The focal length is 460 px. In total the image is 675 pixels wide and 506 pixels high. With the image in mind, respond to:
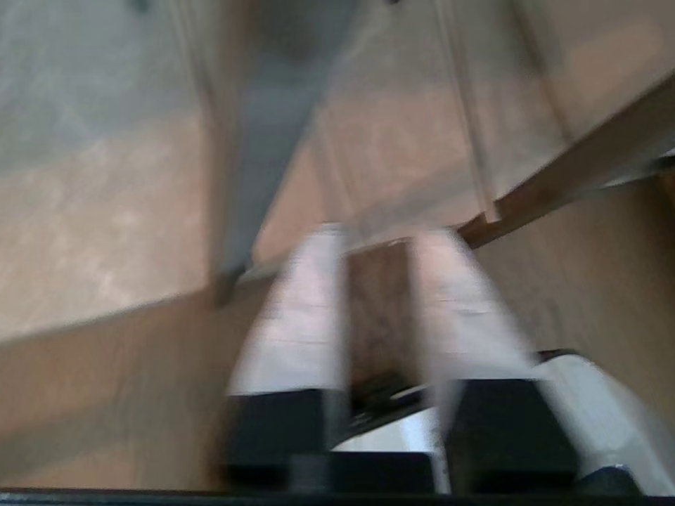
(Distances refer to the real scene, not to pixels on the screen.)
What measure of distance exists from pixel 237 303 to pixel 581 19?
597mm

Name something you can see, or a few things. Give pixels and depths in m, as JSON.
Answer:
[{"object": "grey stool leg", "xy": [263, 140], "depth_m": 0.188}]

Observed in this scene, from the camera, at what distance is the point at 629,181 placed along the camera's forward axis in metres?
0.834

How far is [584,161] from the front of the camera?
40.6cm

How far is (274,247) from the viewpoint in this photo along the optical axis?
0.597 meters

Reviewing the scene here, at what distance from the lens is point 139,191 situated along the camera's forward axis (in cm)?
55.5

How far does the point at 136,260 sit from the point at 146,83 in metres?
0.234

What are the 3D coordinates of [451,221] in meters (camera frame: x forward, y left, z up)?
(0.698, -0.173, 0.048)

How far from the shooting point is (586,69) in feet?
2.069

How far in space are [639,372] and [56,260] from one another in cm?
87.5

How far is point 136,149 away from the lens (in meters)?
0.565

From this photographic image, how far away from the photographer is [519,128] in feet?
2.548

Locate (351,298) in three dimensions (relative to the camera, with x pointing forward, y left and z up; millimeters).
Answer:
(622, -19, -62)

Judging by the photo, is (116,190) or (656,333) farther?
(656,333)

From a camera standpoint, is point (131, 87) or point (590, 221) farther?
point (590, 221)

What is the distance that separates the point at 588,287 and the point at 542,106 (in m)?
0.317

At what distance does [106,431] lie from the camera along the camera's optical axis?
489mm

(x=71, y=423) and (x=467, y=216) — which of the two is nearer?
(x=71, y=423)
